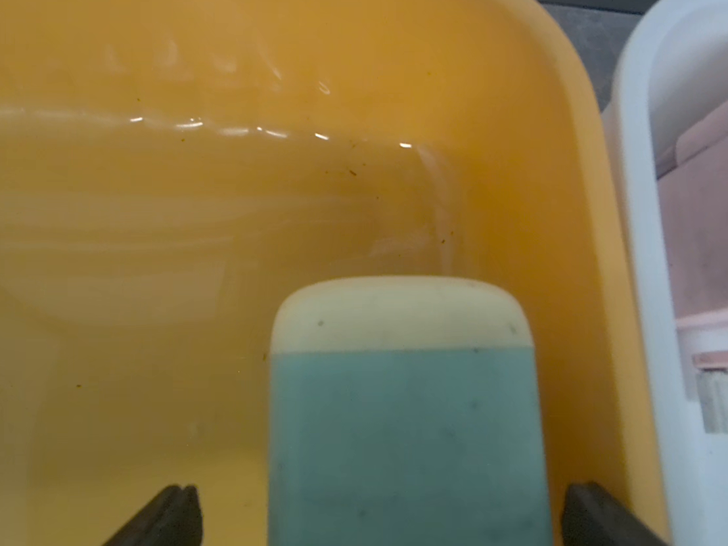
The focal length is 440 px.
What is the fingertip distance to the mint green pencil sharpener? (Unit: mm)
Roughly 25 mm.
